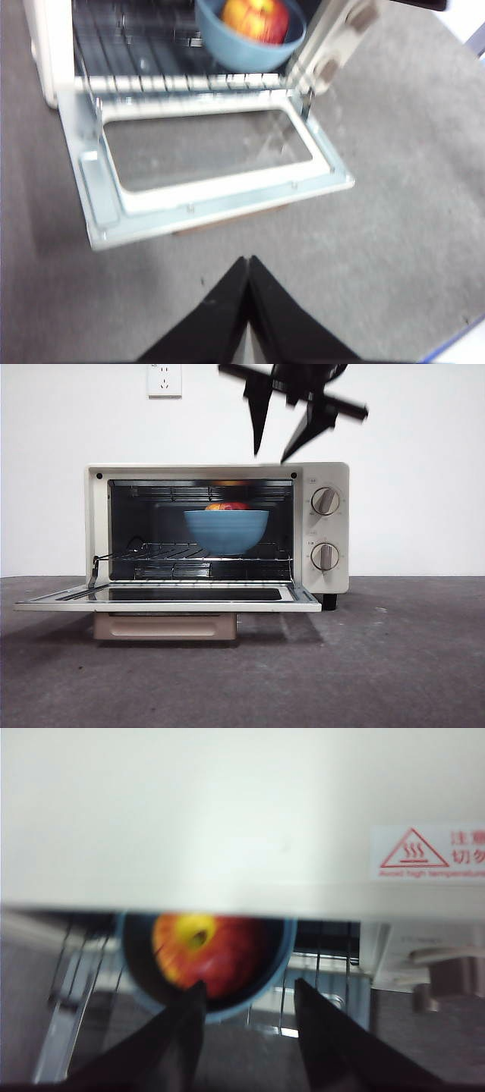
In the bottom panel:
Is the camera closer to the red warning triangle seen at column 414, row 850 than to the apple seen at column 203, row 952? yes
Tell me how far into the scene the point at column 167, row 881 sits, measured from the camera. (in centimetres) 13.8 centimetres
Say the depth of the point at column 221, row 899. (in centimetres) 12.9 centimetres
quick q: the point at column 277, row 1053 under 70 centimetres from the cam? yes
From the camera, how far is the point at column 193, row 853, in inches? 5.5 inches
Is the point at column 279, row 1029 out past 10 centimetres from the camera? yes
